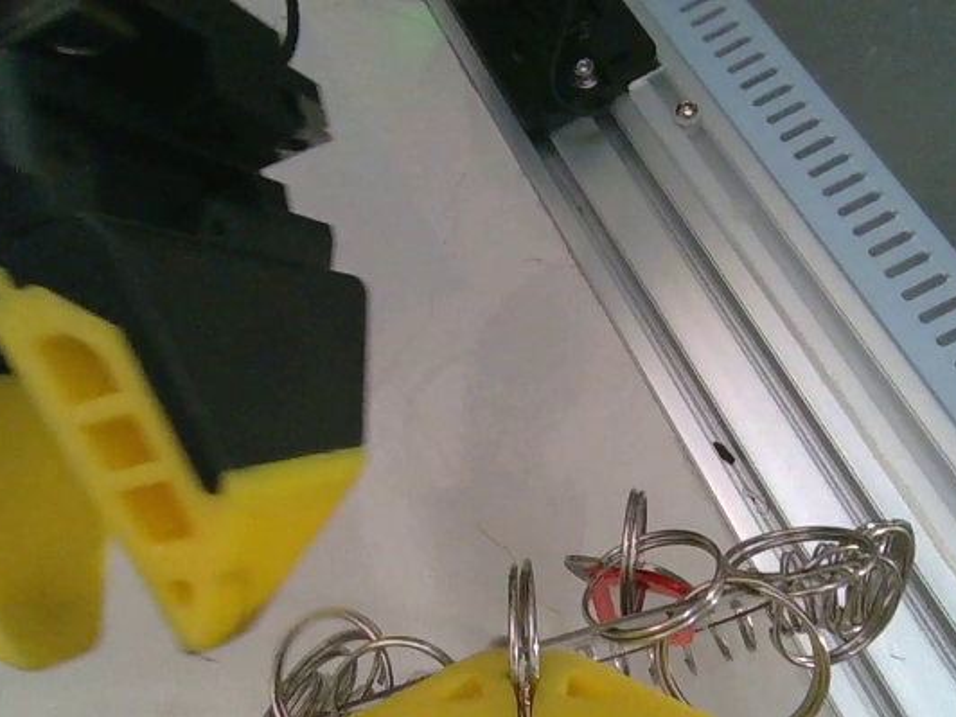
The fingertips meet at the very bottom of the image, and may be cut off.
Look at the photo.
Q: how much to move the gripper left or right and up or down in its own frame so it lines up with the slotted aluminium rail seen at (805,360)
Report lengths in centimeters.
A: 10.8 cm to the right; 2.2 cm down.
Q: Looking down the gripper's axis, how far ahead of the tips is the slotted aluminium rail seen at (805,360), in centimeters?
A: 18.9 cm.
